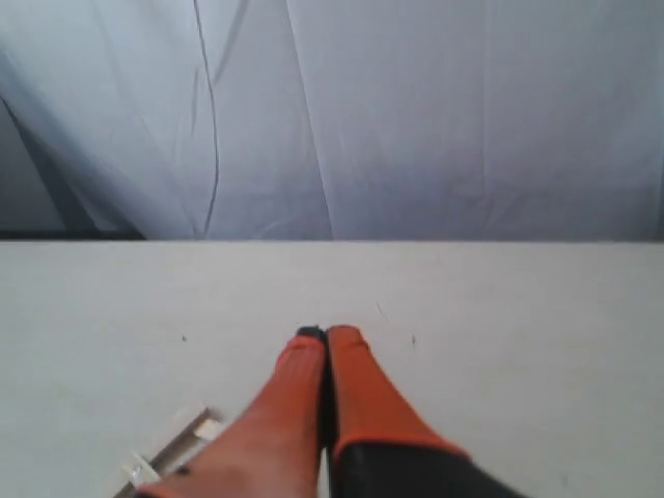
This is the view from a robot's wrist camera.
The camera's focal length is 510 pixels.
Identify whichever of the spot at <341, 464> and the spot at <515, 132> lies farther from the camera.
the spot at <515, 132>
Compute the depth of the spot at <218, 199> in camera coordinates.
890 mm
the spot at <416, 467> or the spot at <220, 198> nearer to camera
the spot at <416, 467>
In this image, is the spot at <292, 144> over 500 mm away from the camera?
yes
